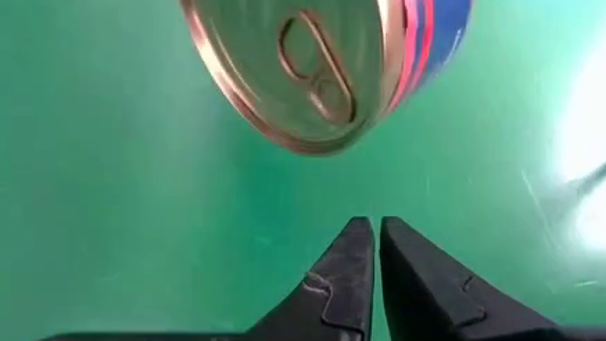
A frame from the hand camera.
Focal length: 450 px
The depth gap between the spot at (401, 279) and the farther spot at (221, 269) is 3.9 in.
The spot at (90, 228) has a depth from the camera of 7.0 in.
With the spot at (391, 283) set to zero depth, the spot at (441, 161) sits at 5.8 in.
